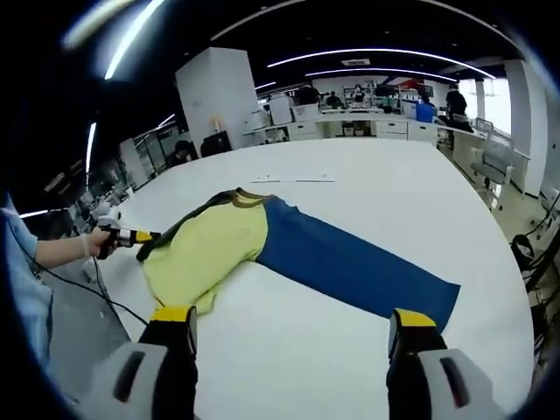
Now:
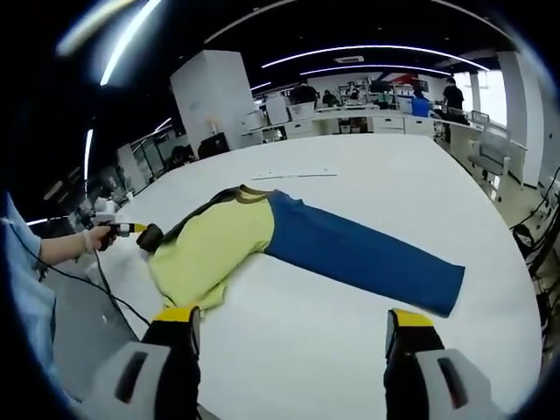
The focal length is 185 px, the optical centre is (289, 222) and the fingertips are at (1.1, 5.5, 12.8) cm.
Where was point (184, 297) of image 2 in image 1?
[175, 303]
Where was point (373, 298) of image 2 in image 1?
[363, 314]
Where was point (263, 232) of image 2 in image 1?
[255, 240]
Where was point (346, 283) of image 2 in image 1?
[335, 298]
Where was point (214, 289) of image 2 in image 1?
[204, 296]
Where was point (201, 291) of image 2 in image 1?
[192, 297]
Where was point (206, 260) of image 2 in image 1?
[199, 265]
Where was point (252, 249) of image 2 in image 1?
[243, 257]
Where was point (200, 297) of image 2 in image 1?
[191, 303]
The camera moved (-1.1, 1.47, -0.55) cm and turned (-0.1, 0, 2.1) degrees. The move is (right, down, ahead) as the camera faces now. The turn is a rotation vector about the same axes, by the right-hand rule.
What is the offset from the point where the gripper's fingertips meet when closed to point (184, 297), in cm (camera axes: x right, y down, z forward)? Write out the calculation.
Same point in image 1: (175, 303)
Lens distortion: too large to triangulate
Depth by eye: about 22.3 cm
Right of the camera: about -15.4 cm
Down from the camera: about 11.0 cm
Offset = (right, down, depth) - fingertips = (-15.4, 11.0, 22.3) - (1.1, 5.5, 12.8) = (-16.5, 5.5, 9.5) cm
Between the fingers? no
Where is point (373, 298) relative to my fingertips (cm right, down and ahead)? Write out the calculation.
Same point in image 1: (363, 314)
Lens distortion: too large to triangulate
Depth by eye: about 19.2 cm
Right of the camera: about 10.0 cm
Down from the camera: about 9.1 cm
Offset = (right, down, depth) - fingertips = (10.0, 9.1, 19.2) - (1.1, 5.5, 12.8) = (8.9, 3.6, 6.4) cm
Between the fingers? no
